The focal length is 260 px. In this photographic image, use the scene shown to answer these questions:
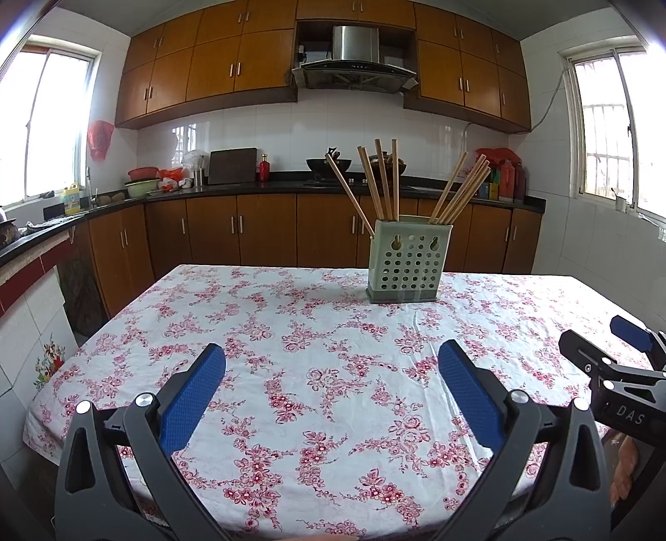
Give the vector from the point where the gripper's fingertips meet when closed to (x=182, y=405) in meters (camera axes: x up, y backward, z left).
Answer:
(-0.014, 0.059, 0.053)

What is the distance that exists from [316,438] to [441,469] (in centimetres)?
11.1

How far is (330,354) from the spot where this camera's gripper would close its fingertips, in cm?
18.2

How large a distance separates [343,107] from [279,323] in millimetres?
1971

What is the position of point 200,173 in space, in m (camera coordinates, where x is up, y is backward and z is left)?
(0.801, -1.817, 1.088)

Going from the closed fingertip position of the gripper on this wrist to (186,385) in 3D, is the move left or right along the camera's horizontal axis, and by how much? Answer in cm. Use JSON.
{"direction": "left", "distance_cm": 5.4}

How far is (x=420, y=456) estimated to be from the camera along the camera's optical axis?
0.543 ft

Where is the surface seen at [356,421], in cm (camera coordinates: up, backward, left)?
(-13.9, -20.6, -2.3)

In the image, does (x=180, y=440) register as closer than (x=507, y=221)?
Yes

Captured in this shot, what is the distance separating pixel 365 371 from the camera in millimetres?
273

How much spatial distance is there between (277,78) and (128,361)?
70.92 inches

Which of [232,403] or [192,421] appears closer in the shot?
[192,421]

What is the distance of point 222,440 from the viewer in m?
0.17

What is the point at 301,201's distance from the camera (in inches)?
58.15

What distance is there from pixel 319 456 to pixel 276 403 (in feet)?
0.24

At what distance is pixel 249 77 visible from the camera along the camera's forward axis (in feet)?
4.37

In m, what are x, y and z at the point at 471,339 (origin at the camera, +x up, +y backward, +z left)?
(-0.099, -0.324, -0.201)

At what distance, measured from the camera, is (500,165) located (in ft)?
5.43

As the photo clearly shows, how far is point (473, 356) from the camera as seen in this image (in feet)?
0.95

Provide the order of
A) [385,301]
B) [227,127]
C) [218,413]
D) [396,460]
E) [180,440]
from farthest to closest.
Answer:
[227,127]
[385,301]
[218,413]
[396,460]
[180,440]

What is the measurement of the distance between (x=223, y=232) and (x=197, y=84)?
117.5 cm

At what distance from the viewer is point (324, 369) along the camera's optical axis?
0.28 metres

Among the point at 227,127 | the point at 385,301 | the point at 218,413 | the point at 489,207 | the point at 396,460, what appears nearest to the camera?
the point at 396,460

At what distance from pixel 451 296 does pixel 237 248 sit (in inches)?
55.22

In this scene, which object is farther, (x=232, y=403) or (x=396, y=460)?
(x=232, y=403)

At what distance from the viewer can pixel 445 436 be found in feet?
0.60

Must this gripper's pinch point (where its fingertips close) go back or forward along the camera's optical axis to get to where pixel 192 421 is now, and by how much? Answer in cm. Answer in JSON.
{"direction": "back", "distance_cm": 5.5}
